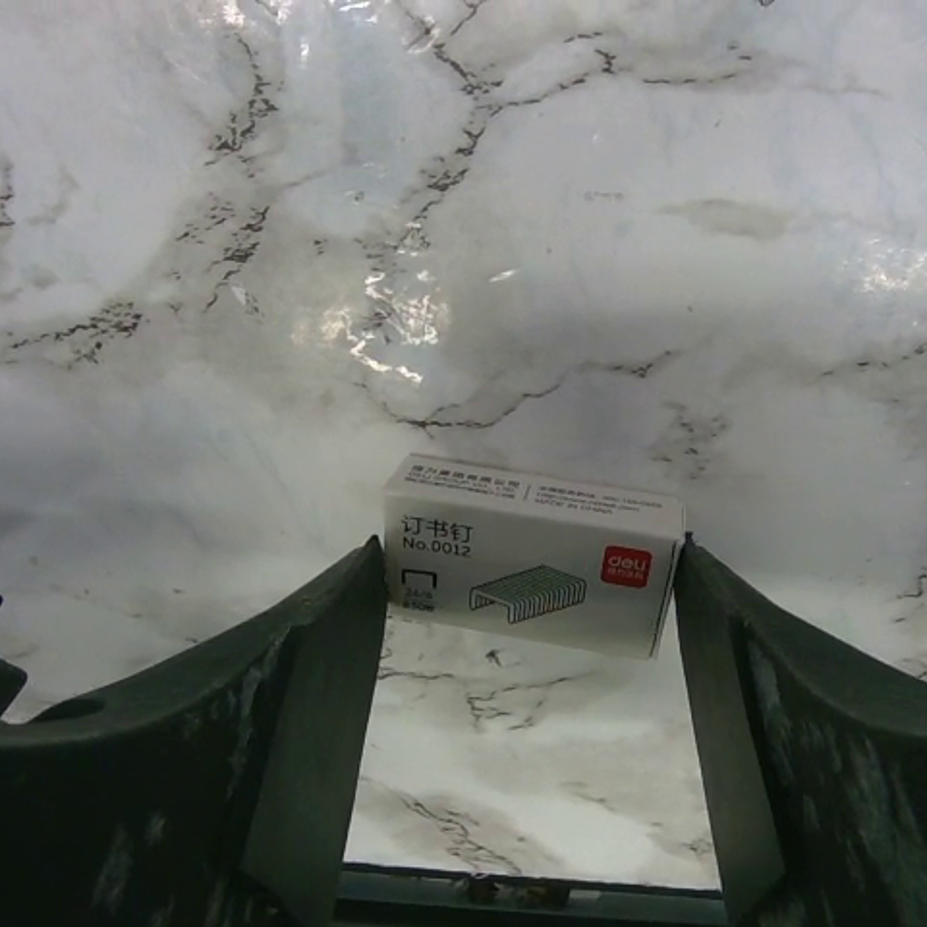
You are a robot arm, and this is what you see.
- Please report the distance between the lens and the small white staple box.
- 5.4 inches
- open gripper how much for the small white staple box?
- 1.2 inches
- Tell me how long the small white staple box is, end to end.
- 2.1 inches
